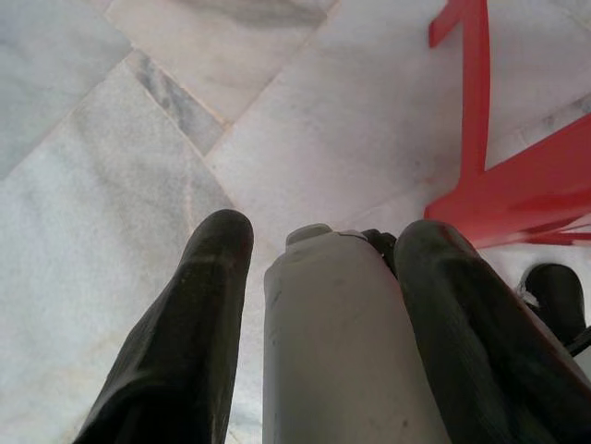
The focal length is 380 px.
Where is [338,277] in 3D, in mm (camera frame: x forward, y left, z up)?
(137, -14, -22)

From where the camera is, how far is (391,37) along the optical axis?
0.53 meters

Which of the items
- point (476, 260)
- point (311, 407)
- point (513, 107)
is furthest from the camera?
point (513, 107)

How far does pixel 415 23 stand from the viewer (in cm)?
52.4

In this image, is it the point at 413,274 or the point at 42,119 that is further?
the point at 42,119

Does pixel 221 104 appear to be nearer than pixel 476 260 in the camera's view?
No

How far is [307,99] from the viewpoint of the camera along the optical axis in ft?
1.74

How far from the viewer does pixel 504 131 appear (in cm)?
50.9

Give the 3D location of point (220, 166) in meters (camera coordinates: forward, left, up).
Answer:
(0.553, 0.118, 0.075)

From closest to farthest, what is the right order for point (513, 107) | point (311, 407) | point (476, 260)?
point (476, 260) < point (311, 407) < point (513, 107)

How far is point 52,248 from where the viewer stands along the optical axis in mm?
550

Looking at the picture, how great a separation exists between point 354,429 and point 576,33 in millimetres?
644

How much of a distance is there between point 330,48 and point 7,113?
1.647 ft

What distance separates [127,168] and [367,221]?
0.36 metres

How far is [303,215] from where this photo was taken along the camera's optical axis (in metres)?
0.53

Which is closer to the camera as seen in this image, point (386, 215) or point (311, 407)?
point (311, 407)

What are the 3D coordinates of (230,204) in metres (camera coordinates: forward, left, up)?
(0.551, 0.103, 0.017)

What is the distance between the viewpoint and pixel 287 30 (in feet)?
1.77

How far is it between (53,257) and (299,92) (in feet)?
1.45

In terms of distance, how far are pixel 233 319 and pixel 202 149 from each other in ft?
1.68

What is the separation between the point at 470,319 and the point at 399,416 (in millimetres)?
34

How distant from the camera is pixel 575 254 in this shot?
0.49 meters

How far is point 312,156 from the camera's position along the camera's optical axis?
53.1 centimetres
